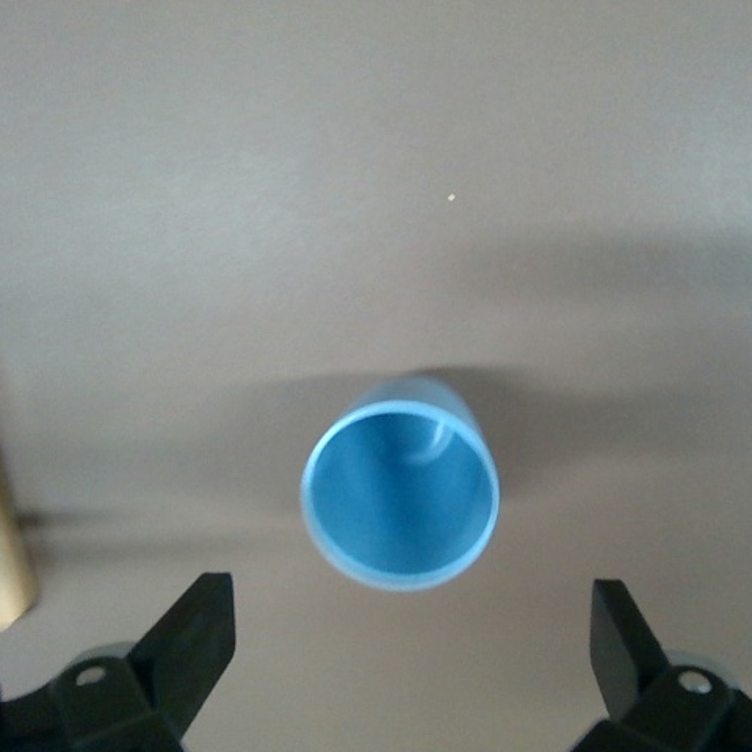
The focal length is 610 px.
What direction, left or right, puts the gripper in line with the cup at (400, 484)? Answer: left
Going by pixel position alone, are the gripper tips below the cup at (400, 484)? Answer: yes
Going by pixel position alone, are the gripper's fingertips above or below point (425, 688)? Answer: above
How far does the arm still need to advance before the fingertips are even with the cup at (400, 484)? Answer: 6 inches
